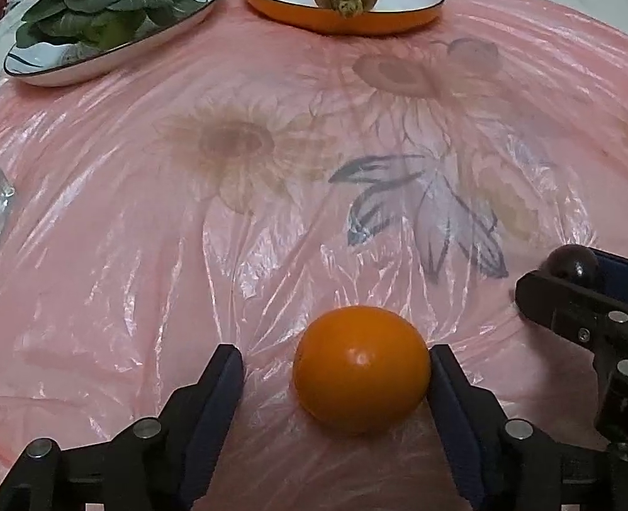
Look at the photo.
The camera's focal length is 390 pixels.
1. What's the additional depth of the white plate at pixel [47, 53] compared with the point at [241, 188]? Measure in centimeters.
Roughly 6.7 cm
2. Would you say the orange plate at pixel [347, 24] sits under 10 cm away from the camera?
No
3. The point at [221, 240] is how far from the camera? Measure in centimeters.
Roughly 13.8 cm
